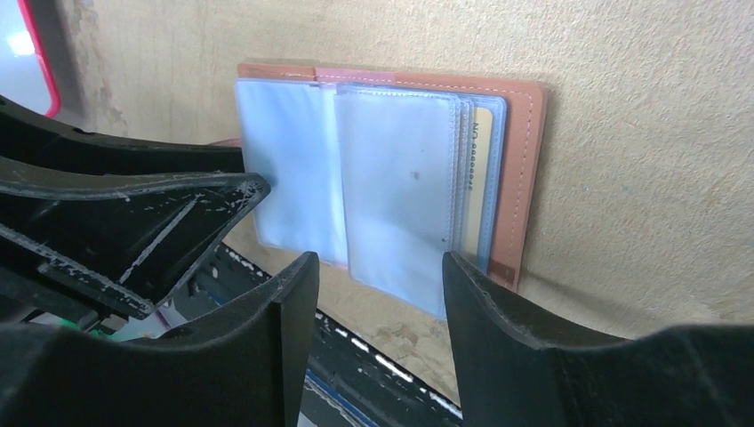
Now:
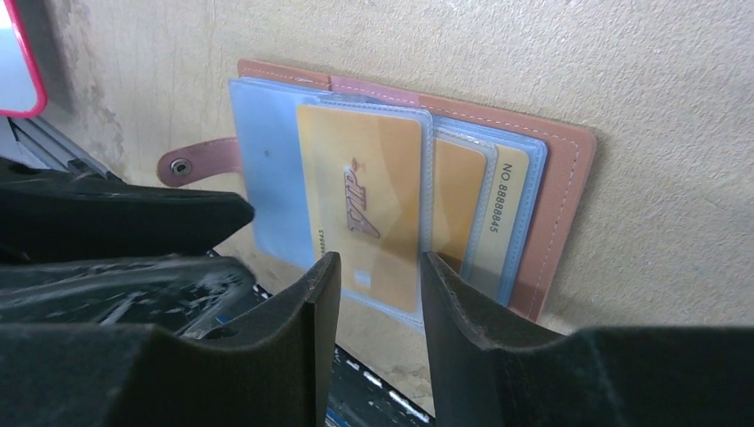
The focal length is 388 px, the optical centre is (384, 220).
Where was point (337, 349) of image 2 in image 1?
[326, 319]
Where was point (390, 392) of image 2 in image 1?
[376, 356]
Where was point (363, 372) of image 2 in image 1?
[351, 339]
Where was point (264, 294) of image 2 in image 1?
[259, 273]
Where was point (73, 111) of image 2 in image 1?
[84, 115]
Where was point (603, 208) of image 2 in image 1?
[543, 142]
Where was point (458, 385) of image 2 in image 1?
on the gripper
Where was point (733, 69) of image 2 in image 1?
[631, 0]
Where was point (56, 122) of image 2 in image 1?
hidden
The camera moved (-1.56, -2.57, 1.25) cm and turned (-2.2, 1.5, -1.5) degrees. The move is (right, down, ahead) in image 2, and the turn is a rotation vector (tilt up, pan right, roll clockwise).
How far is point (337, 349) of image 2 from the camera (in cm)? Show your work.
Same point in image 1: (326, 319)
Lens distortion: small
Without the rotation = (326, 319) rotated by (2.2, -1.5, 1.5) degrees = (314, 302)
Shift in y = 302 - 349 = -47 px
Pixels from centre = 302 - 220 = 82 px
Depth = (focal length · move down - pixels from centre · move ahead) / shift = (388 · (-2.57) - 82 · 1.25) / (-47) = (-997.16 - 102.5) / (-47) = -1099.66 / (-47) = 23.4 cm
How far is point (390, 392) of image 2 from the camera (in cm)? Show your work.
Same point in image 1: (376, 356)
Lens distortion: small
Without the rotation = (376, 356) rotated by (2.2, -1.5, 1.5) degrees = (363, 339)
Shift in y = 339 - 392 = -53 px
Pixels from centre = 339 - 220 = 119 px
Depth = (focal length · move down - pixels from centre · move ahead) / shift = (388 · (-2.57) - 119 · 1.25) / (-53) = (-997.16 - 148.75) / (-53) = -1145.91 / (-53) = 21.6 cm
